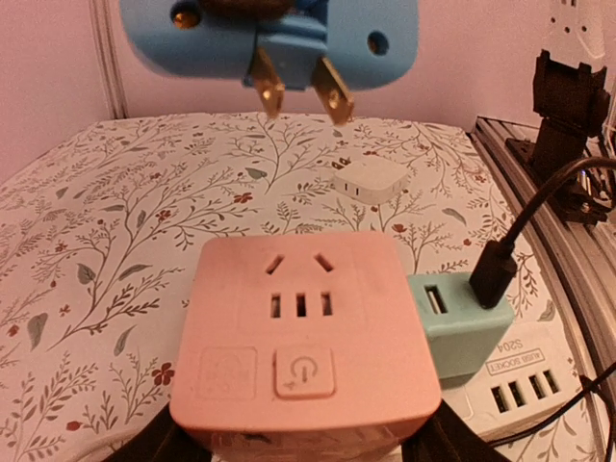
Prompt: Before grasping the adapter at (304, 360), what lateral and vertical alignment move is needed? Answer in a sentence.
Response: The horizontal and vertical correction to target the adapter at (304, 360) is 0.0 centimetres left and 3.1 centimetres up.

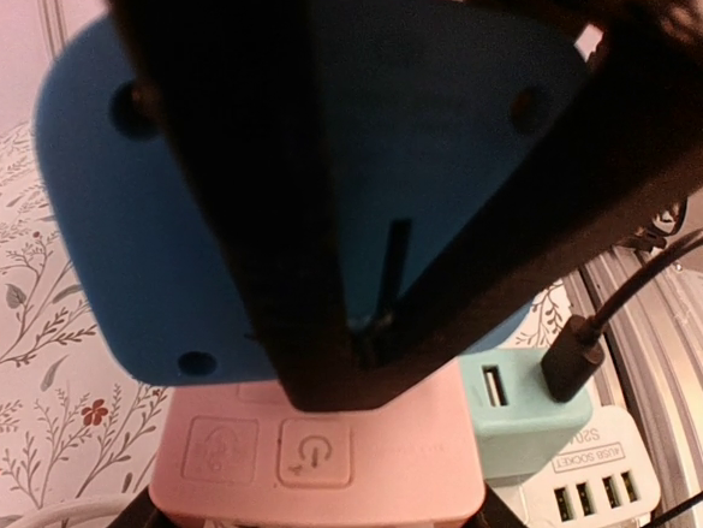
Prompt: Before grasping the teal USB charger, what lateral and vertical alignment move is needed? Answer in a sentence.
Response: The horizontal and vertical correction to target the teal USB charger is 4.9 centimetres right and 1.7 centimetres up.

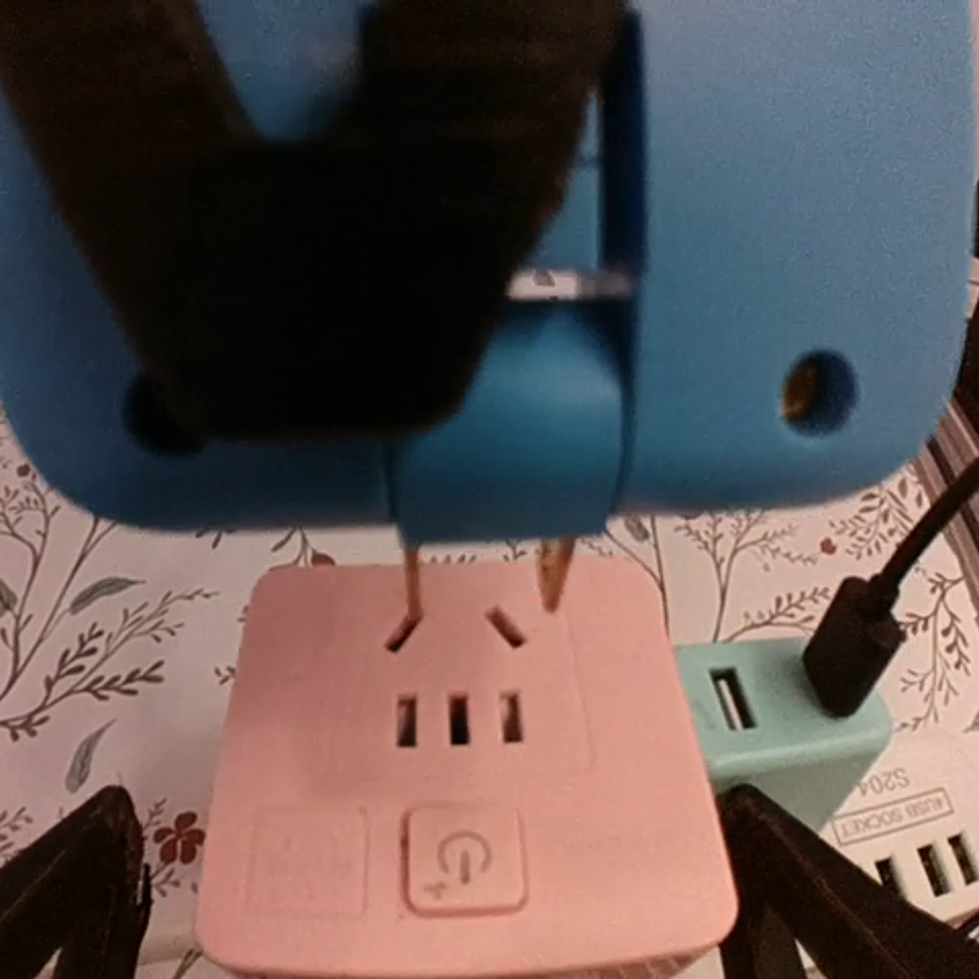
Prompt: Before grasping the adapter at (466, 794), what lateral and vertical alignment move is needed? Answer in a sentence.
Response: The horizontal and vertical correction to target the adapter at (466, 794) is 0.4 centimetres right and 2.4 centimetres up.

